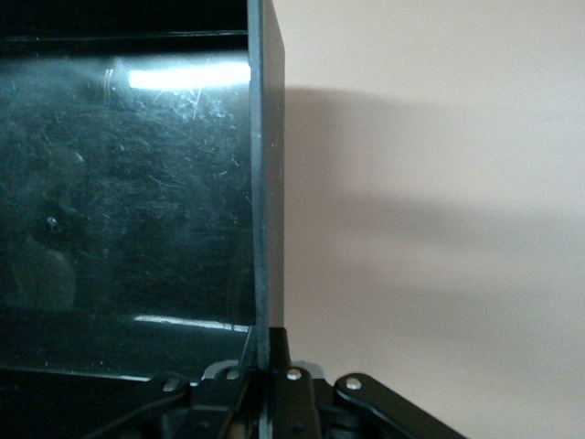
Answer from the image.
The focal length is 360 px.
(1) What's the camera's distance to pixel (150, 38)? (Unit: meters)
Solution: 0.191 m
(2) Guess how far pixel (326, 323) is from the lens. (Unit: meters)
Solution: 0.322 m
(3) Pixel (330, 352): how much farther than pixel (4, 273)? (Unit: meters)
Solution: 0.095 m
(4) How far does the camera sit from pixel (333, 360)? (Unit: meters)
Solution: 0.329 m
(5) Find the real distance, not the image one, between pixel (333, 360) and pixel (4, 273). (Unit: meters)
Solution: 0.266 m
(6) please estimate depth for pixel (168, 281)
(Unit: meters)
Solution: 0.222 m
